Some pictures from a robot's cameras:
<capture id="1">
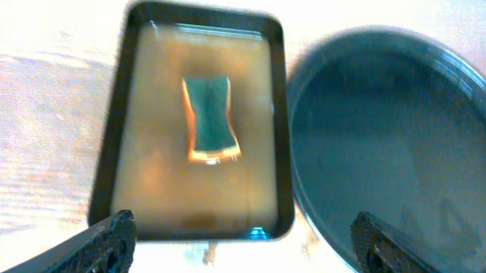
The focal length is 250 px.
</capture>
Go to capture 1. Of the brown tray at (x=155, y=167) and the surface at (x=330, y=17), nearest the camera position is the brown tray at (x=155, y=167).
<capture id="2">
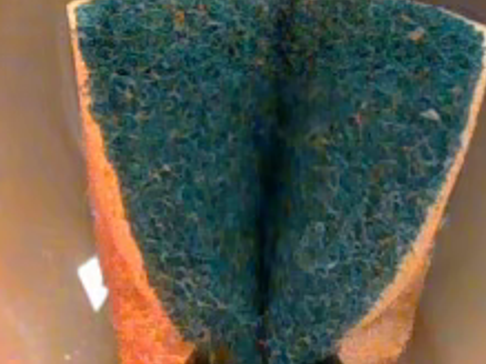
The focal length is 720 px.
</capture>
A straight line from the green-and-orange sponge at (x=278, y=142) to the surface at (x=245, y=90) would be 0.008 meters long.
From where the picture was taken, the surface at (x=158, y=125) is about 0.088 meters away.
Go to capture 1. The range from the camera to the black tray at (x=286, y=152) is 0.266 meters.
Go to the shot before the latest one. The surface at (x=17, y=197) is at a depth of 0.237 meters.
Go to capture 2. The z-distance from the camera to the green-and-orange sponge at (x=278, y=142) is 0.088 meters.
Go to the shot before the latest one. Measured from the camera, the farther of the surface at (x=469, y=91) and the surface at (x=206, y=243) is the surface at (x=469, y=91).
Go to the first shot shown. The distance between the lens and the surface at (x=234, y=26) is 0.327 meters.
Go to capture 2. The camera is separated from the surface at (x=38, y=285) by 0.118 meters.
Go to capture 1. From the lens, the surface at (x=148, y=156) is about 0.268 meters away.
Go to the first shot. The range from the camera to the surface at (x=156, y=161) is 0.268 meters.
